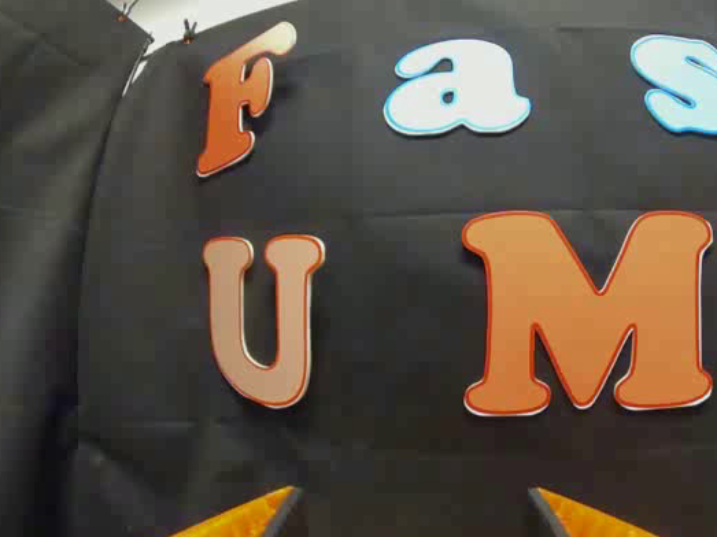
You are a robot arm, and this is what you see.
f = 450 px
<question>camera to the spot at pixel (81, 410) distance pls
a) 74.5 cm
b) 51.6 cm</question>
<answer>a</answer>
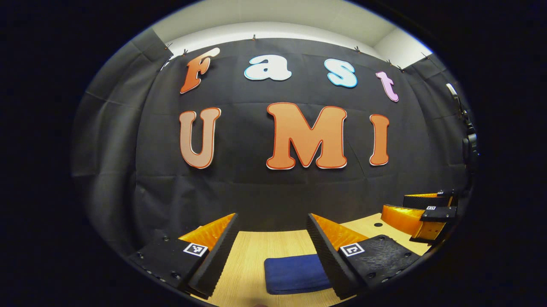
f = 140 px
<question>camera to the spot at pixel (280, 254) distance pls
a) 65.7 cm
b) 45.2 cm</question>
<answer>b</answer>
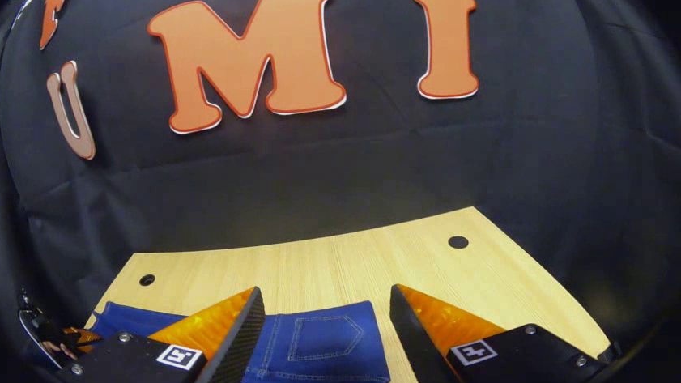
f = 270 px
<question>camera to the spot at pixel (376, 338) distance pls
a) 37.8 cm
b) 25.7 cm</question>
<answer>a</answer>
